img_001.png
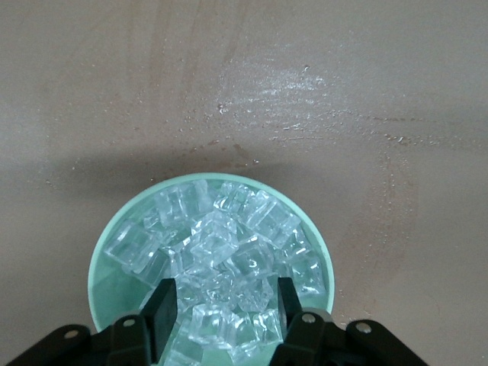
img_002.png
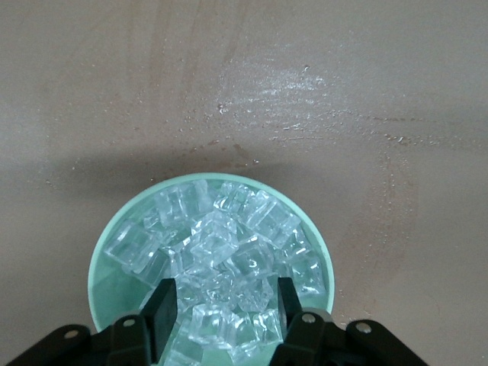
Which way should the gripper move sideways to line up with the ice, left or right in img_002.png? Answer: Left
